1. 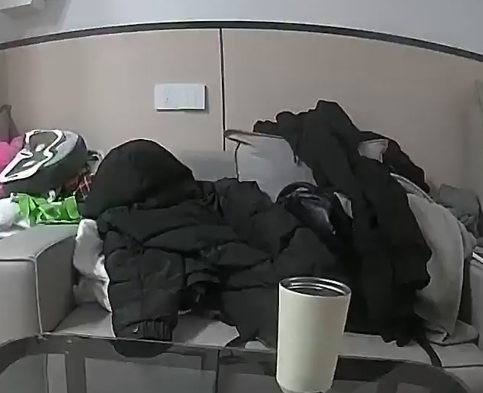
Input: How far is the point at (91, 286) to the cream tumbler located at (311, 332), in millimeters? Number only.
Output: 710
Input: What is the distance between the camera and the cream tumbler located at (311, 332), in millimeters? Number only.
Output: 488
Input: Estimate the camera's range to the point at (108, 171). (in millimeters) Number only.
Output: 1237
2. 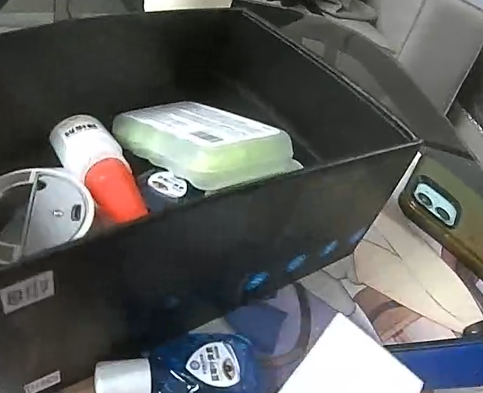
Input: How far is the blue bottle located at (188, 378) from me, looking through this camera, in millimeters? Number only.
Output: 145
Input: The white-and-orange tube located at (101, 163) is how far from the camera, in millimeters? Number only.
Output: 175
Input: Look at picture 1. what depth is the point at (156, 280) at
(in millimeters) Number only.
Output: 955
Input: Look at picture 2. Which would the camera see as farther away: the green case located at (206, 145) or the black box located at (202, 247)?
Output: green case
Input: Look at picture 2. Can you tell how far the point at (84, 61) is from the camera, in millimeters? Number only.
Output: 195
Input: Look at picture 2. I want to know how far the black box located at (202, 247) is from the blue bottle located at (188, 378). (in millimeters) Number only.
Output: 49
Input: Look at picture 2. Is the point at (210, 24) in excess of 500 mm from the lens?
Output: no
